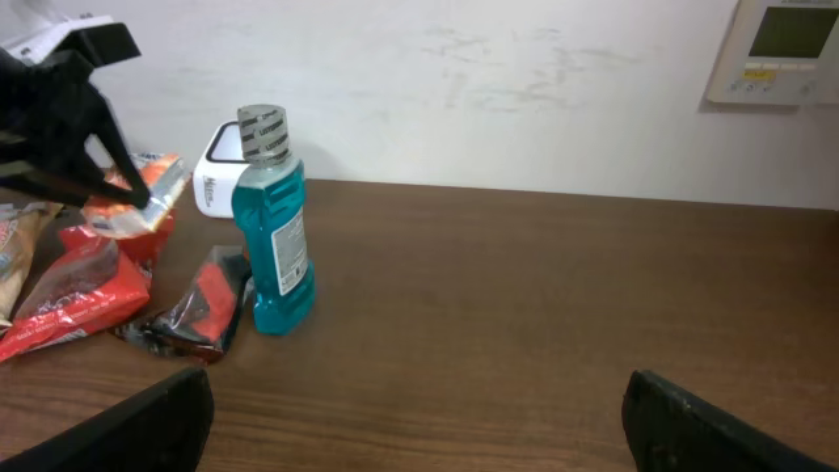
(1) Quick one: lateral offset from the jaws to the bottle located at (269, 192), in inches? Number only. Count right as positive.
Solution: -3.9
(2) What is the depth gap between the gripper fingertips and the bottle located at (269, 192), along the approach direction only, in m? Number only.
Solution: 0.200
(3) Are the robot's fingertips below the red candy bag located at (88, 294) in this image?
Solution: Yes
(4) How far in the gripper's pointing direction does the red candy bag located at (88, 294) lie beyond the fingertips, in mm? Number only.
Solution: 201
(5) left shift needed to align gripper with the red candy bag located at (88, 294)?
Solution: Yes
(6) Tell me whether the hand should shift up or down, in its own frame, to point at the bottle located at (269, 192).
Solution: down
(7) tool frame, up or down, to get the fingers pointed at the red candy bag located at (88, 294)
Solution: down
